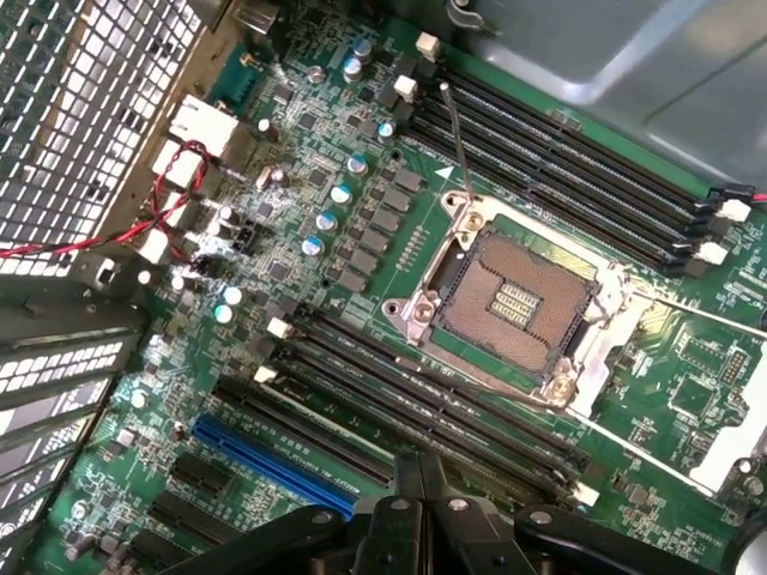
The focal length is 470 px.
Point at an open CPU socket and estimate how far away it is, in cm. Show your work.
Location: (517, 300)
Edges: (431, 260), (608, 357)
Size in the image = √((608 - 431)² + (357 - 260)²) = 202 px
Actual size ≈ 8.7 cm
Depth = focal length × actual size / size in the image = 470 × 8.7 / 202 = 20.2 cm
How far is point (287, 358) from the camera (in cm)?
20.8
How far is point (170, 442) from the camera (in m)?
0.22
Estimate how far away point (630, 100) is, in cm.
19.1
